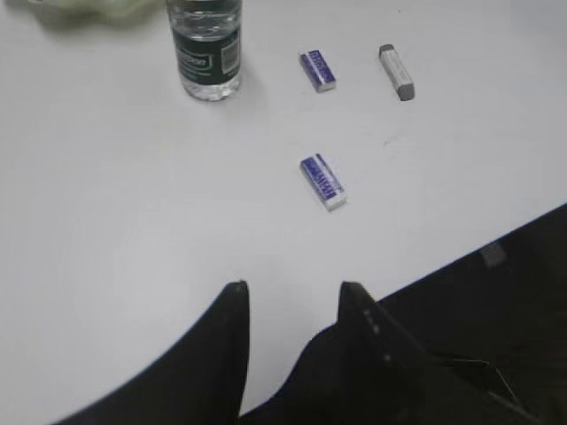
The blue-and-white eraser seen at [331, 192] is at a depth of 370 millimeters.
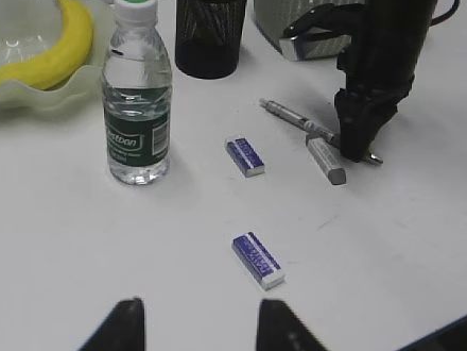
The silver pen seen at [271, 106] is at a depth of 575 millimeters.
